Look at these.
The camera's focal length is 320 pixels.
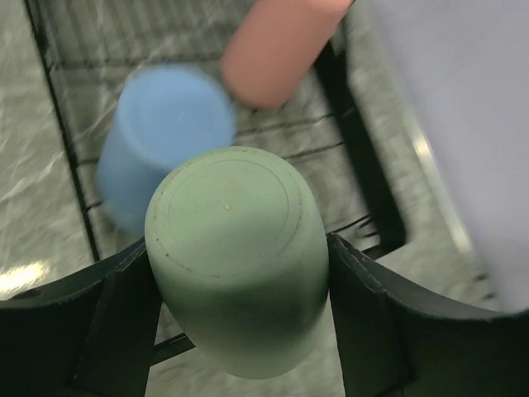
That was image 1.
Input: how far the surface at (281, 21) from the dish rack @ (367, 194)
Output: 8.0 inches.
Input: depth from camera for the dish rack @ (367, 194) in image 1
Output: 14.3 inches.
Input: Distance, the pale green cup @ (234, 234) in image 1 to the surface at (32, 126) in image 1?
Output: 10.6 inches.
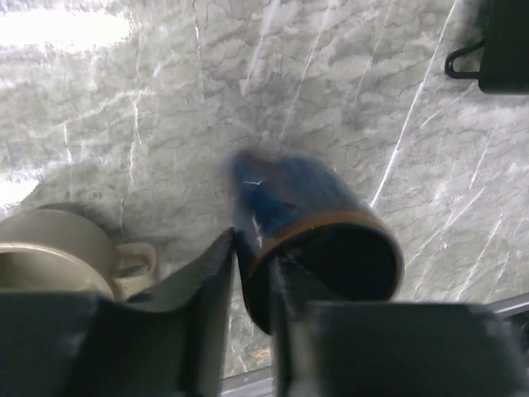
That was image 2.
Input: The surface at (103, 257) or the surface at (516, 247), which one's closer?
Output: The surface at (103, 257).
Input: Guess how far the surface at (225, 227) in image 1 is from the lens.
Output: 4.0 inches.
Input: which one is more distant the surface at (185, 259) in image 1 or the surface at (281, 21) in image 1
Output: The surface at (281, 21) in image 1.
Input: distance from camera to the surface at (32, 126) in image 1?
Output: 10.9 inches.
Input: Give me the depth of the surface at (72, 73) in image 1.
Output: 11.8 inches.
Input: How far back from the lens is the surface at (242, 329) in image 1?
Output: 4.1 inches.
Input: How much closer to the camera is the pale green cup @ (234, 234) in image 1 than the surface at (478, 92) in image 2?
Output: 4.5 inches.
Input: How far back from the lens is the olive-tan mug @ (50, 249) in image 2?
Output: 4.7 inches.
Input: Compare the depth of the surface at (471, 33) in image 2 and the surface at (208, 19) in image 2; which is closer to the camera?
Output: The surface at (208, 19) in image 2.
